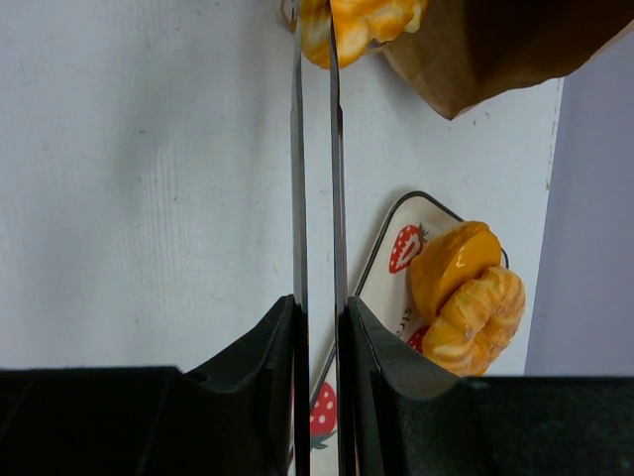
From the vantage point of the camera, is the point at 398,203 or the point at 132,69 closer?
the point at 132,69

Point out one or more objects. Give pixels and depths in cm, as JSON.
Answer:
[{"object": "bread", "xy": [362, 22], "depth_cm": 20.9}]

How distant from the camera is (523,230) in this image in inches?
22.94

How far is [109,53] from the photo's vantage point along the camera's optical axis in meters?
0.25

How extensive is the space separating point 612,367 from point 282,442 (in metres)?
0.68

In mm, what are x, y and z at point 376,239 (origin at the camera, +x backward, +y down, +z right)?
(-402, -5, 53)

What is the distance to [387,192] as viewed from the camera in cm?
40.9

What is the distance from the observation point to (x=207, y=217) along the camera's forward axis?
305 millimetres

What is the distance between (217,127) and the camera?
0.30 metres

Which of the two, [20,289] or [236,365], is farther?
[20,289]

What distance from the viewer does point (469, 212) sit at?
0.50 metres

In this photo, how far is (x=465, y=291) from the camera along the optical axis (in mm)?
383

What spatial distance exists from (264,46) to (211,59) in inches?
1.78

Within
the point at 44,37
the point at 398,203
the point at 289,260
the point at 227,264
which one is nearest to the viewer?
the point at 44,37

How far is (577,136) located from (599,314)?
27.6cm

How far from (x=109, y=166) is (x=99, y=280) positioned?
0.08m

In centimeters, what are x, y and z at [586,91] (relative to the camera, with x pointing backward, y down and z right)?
(-56.7, -22.4, 38.6)

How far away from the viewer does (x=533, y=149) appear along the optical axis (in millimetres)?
555
